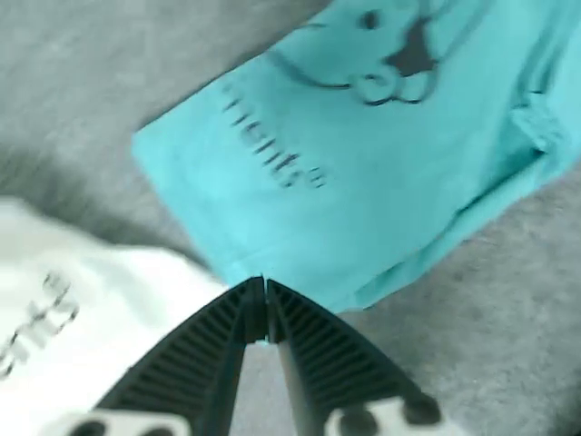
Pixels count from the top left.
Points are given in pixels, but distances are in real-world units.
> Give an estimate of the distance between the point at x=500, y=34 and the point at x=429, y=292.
About 14.4 centimeters
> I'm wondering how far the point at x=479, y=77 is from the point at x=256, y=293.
About 16.8 centimeters
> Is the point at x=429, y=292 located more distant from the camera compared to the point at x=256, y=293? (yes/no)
Yes
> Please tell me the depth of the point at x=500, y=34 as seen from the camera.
About 20.7 centimeters
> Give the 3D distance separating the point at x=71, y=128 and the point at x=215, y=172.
About 8.8 centimeters
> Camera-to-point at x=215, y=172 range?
About 23.0 centimeters
